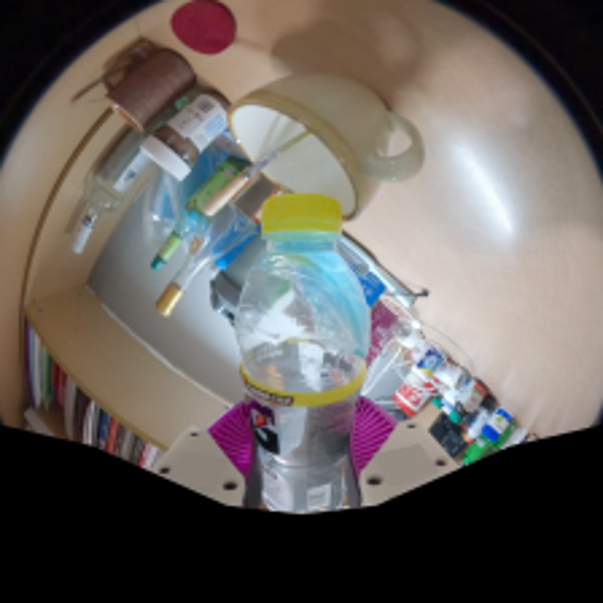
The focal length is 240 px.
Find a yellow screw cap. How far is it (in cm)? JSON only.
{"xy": [297, 211], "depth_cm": 9.4}
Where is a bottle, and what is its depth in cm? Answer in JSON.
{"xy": [302, 324], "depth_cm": 8.9}
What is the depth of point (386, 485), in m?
0.055
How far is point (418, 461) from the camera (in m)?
0.063
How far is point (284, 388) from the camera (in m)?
0.089
